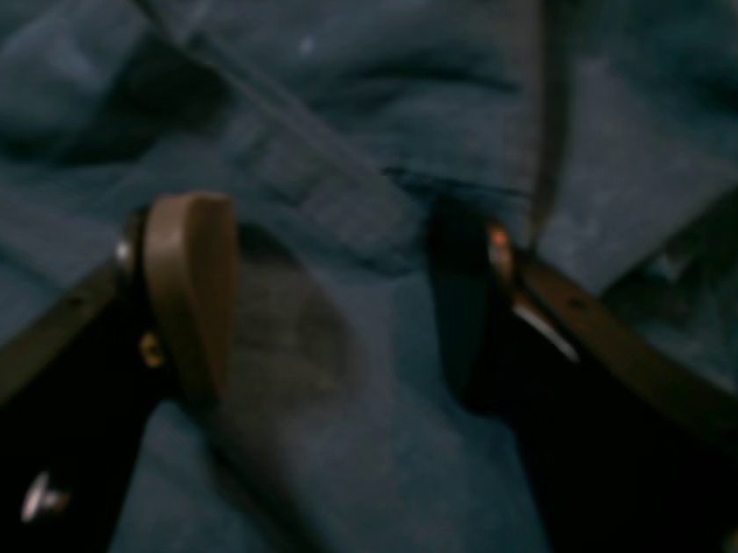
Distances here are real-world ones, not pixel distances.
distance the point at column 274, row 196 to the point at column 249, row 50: 0.040 metres
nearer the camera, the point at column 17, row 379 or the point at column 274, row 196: the point at column 17, row 379
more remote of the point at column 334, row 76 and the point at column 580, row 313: the point at column 334, row 76
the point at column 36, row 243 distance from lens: 0.116 metres
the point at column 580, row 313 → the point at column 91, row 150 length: 0.121 metres
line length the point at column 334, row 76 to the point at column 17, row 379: 0.097 metres
